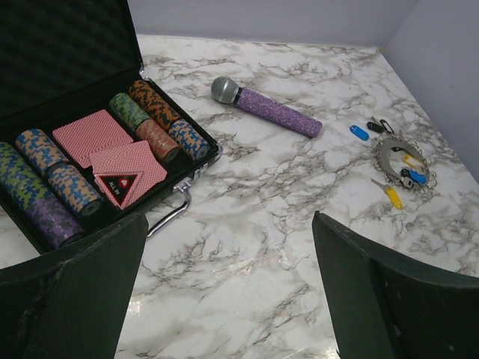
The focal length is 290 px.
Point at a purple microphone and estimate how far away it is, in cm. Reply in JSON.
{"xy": [227, 91], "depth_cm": 57.1}
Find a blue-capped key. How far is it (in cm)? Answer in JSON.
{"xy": [358, 131], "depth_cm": 68.1}
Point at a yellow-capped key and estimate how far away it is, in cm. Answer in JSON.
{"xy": [390, 191], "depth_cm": 61.7}
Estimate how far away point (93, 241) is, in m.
0.10
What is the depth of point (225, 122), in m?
0.58
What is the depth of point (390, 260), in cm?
8.7
